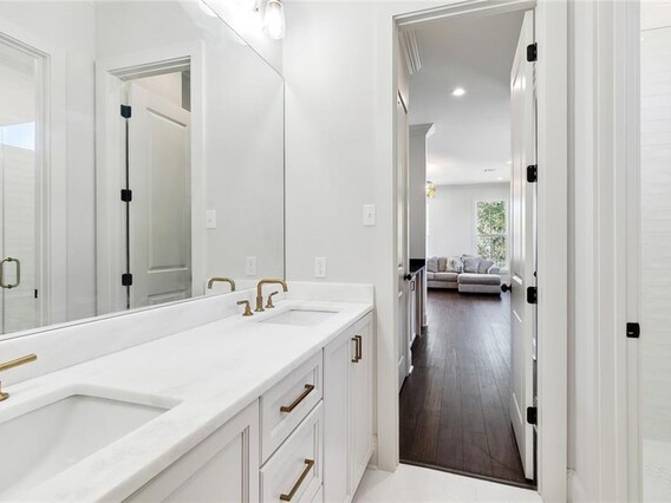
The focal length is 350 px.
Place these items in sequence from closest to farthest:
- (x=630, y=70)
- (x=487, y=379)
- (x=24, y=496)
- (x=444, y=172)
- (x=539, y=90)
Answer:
(x=24, y=496) → (x=630, y=70) → (x=539, y=90) → (x=487, y=379) → (x=444, y=172)

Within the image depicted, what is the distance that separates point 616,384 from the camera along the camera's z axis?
4.01 ft

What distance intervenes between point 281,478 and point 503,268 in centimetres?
901

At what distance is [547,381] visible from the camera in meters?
1.52

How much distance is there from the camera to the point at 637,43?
1.18 m

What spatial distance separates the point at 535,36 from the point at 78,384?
2181 millimetres

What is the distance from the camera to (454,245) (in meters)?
9.48

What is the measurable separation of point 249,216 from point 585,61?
5.35 feet

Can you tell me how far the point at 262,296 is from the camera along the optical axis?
5.97ft

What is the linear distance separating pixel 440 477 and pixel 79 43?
7.37 feet

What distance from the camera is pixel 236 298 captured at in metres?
1.67

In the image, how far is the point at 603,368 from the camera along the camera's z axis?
1249 mm

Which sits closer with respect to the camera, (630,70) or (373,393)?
(630,70)

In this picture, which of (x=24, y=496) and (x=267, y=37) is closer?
(x=24, y=496)

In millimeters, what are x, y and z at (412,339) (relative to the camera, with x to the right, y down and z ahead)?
(845, 955, 3723)

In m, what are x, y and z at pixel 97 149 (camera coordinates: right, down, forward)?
(-0.71, -0.31, 1.07)

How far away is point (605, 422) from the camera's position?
1.25 m

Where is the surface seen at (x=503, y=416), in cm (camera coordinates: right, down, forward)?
(115, 112, 231)

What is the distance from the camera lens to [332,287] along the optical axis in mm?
1880

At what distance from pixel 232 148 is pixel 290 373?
121 centimetres

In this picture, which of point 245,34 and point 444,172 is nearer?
point 245,34

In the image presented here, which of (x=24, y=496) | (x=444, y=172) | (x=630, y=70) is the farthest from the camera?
(x=444, y=172)

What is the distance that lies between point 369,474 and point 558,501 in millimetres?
854
